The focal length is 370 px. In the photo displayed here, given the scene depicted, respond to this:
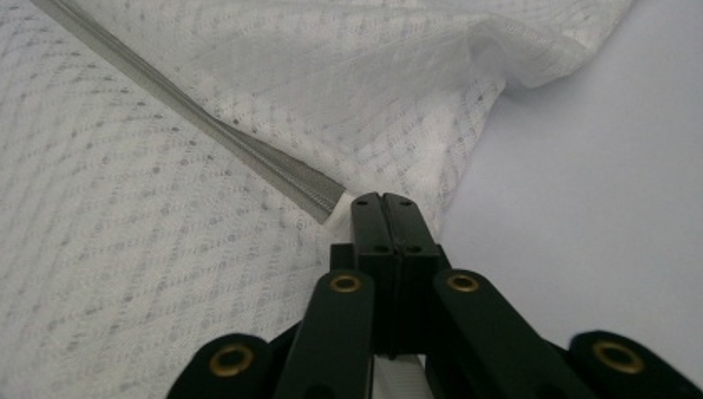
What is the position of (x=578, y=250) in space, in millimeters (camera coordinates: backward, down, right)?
(-121, 17, 75)

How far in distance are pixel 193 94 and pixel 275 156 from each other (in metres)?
0.04

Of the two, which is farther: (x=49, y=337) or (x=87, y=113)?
(x=87, y=113)

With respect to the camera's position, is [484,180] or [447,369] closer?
[447,369]

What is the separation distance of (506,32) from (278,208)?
11.6 cm

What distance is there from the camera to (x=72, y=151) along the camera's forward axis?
0.12 metres

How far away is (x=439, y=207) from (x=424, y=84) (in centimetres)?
5.3

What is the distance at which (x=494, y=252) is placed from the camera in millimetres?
117

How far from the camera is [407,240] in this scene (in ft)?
0.24

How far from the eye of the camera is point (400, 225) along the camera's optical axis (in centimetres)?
8.0

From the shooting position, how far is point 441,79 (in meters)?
0.14

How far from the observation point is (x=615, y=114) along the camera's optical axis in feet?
0.50

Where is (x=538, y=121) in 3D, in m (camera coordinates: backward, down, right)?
(-0.144, -0.031, 0.074)

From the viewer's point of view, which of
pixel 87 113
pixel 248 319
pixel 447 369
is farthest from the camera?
pixel 87 113

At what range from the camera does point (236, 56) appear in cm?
13.5

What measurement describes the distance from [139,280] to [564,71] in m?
0.17

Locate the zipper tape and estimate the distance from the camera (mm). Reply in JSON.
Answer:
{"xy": [203, 124], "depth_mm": 120}

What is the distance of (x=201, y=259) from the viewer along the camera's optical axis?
0.09 meters
